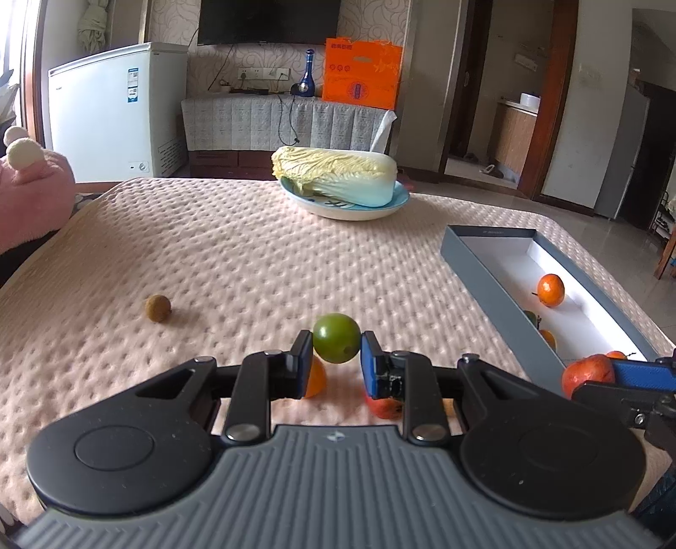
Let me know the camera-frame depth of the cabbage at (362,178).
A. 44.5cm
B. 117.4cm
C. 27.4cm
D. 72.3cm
A.
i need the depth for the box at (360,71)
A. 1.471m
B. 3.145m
A.
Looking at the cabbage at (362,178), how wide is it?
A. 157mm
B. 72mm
B.
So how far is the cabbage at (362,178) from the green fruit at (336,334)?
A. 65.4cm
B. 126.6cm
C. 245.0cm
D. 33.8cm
D.
